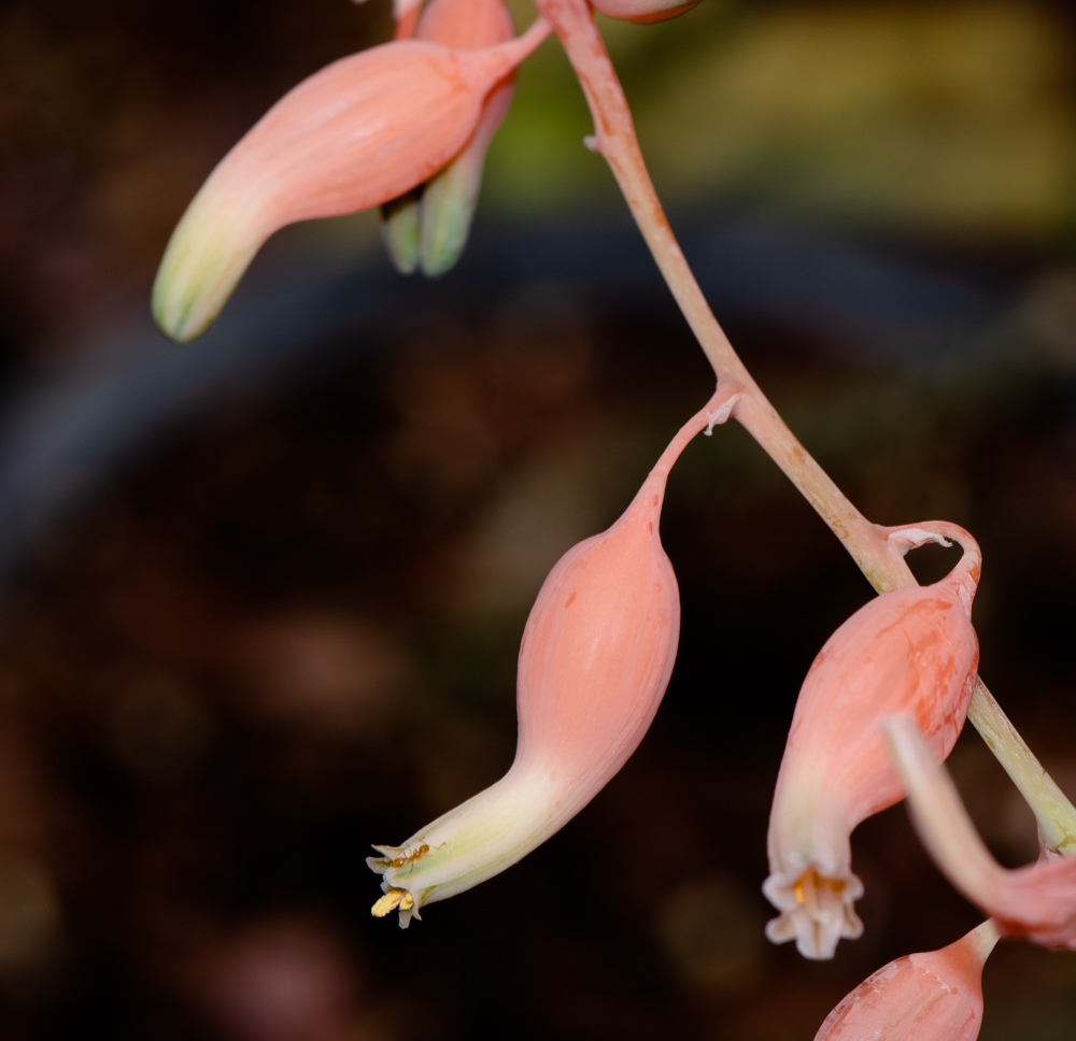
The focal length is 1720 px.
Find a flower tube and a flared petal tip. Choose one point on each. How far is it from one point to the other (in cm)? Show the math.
Flower tube: pixel (565, 699), depth ≈ 8.9 cm
Flared petal tip: pixel (813, 912), depth ≈ 8.3 cm
Gap in the image plane ≈ 1.5 cm
Depth gap = 8.9 − 8.3 = 0.6 cm
Straight-line distance = √(gap in the image plane² + depth gap²) = √(1.5² + 0.6²) = 1.6 cm
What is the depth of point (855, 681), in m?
0.083
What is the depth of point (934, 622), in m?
0.085
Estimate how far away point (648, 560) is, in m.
0.091
